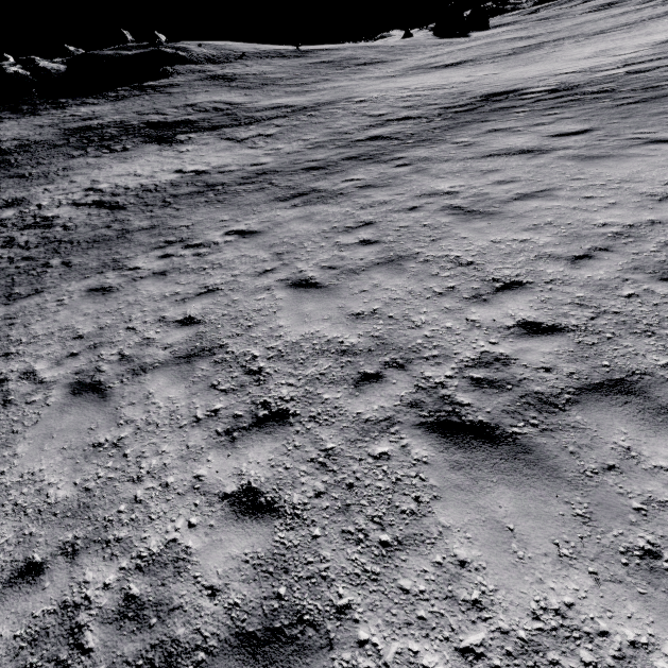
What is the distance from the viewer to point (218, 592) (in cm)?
292

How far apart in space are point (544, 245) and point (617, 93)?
41.8 feet

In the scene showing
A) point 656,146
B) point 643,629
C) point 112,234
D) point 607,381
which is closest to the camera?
point 643,629

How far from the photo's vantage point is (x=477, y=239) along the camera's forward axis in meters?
6.71

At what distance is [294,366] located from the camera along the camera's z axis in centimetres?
492

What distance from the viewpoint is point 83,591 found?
3150 mm

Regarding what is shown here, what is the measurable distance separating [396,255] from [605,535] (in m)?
5.34

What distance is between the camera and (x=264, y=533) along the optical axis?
321 centimetres

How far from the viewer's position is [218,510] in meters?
3.48

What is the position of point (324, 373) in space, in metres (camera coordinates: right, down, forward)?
(-0.13, 0.54, 4.70)

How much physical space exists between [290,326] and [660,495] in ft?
15.5

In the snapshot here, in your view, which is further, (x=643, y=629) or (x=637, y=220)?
(x=637, y=220)

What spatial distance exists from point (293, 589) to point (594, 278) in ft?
18.4

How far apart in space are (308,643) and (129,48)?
7854 cm

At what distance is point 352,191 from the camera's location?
10.6 metres

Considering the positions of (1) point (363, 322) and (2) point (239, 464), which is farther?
(1) point (363, 322)

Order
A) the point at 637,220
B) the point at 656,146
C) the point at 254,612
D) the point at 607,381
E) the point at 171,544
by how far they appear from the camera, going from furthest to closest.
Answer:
the point at 656,146
the point at 637,220
the point at 607,381
the point at 171,544
the point at 254,612

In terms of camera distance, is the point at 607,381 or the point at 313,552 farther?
the point at 607,381

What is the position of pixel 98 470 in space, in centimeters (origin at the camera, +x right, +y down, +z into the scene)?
(-292, 170, 419)

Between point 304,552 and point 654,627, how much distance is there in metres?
2.51

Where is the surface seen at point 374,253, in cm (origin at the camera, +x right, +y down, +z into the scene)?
(85, -169, 714)

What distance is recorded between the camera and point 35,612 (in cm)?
309

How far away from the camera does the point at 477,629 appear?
2409 mm
